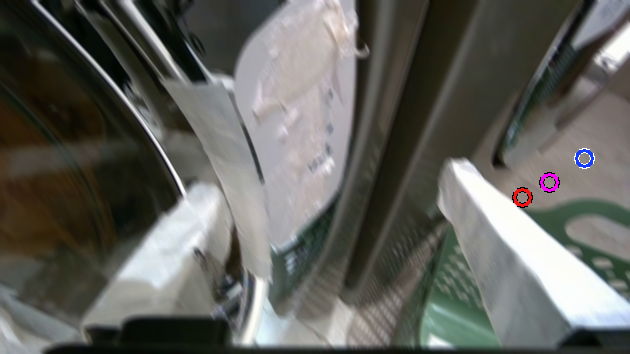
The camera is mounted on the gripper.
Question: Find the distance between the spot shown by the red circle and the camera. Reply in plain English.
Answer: The distance between the camera and the spot shown by the red circle comes out to 816 millimeters.

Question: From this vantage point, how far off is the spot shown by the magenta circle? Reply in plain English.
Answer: The distance from the camera to the spot shown by the magenta circle is 855 millimeters.

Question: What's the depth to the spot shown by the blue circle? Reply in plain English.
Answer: Looking through the camera, the spot shown by the blue circle is about 919 millimeters away.

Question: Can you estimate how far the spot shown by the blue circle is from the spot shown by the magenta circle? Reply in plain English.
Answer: The estimated distance from the spot shown by the blue circle to the spot shown by the magenta circle is 178 millimeters.

